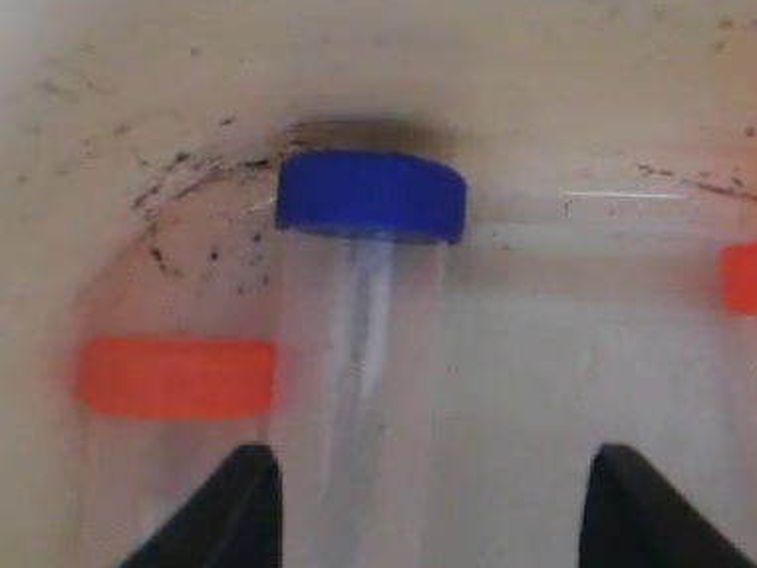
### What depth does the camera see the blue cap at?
0.166 m

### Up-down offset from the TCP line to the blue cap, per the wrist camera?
up 0.023 m

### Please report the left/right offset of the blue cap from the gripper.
left 0.006 m

